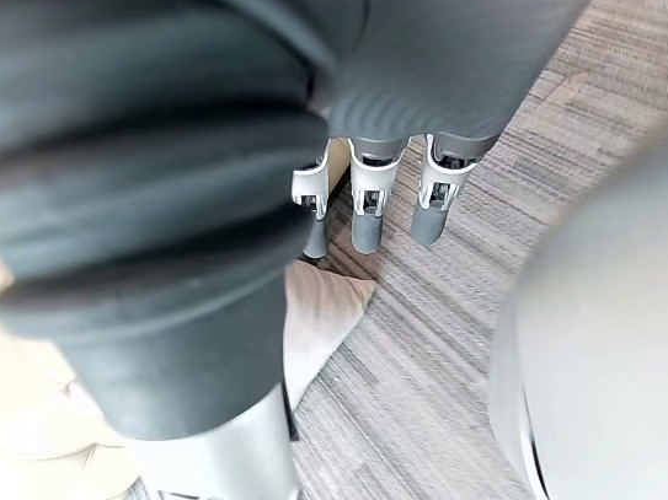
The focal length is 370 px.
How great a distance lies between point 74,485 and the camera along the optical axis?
0.786m

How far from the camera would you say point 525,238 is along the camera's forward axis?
22.25 inches

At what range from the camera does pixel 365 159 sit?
145 mm

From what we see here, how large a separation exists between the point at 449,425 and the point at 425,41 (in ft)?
2.020

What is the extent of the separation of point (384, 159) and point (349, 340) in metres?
0.595

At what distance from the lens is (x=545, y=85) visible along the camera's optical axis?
1.976 feet

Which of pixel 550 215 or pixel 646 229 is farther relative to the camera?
pixel 550 215

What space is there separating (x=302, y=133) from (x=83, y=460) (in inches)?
38.57

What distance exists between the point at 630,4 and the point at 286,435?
77.5cm

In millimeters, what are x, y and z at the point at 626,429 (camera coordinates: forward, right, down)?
(84, 70, 43)

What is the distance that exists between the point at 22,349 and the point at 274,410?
751 millimetres

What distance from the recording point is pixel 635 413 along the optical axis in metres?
0.083

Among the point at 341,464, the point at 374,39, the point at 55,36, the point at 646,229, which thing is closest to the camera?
the point at 55,36

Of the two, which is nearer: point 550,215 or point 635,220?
point 635,220

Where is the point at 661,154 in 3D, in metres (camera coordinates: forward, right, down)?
(0.093, 0.082, -0.024)

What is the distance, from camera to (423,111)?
8.4 cm

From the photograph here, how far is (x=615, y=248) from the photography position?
0.092m

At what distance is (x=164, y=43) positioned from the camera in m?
0.042

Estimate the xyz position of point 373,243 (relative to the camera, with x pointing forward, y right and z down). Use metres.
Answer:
(0.189, 0.020, -0.003)

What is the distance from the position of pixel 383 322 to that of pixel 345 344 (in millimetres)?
92

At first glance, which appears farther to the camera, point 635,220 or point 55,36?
point 635,220

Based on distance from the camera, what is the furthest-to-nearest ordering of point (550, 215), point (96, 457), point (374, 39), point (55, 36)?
point (96, 457), point (550, 215), point (374, 39), point (55, 36)

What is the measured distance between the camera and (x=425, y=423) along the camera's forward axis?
1.931 feet
